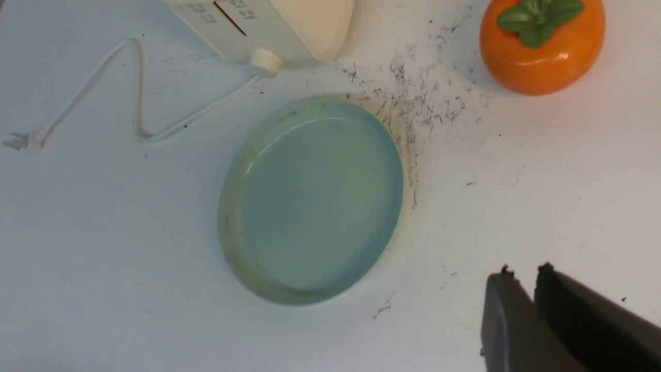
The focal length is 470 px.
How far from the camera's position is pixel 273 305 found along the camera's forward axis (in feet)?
1.365

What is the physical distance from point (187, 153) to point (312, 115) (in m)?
0.168

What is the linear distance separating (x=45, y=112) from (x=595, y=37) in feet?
2.351

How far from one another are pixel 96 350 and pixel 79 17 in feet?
1.692

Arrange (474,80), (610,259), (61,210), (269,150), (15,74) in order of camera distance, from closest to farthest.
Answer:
(610,259)
(474,80)
(269,150)
(61,210)
(15,74)

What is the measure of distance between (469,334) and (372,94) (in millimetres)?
224

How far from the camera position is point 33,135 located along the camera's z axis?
2.246 feet

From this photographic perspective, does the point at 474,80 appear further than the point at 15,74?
No

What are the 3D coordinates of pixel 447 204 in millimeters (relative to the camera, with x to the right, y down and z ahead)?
(85, 8, 368)

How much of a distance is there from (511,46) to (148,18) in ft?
1.678

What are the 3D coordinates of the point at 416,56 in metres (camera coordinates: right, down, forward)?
(0.069, -0.125, 0.421)

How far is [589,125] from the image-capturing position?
0.337m

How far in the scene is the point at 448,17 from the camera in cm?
41.8

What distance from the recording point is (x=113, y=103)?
62.0cm

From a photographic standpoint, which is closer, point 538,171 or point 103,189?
point 538,171

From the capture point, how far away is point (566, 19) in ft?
1.008

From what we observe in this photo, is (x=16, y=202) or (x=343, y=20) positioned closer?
(x=343, y=20)

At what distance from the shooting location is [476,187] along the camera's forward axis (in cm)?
36.2

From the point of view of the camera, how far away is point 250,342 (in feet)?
1.368

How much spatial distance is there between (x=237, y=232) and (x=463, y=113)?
0.769ft

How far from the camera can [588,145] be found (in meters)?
0.334

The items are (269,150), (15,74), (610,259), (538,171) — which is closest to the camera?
(610,259)

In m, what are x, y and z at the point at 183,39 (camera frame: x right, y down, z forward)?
(-0.196, -0.194, 0.589)
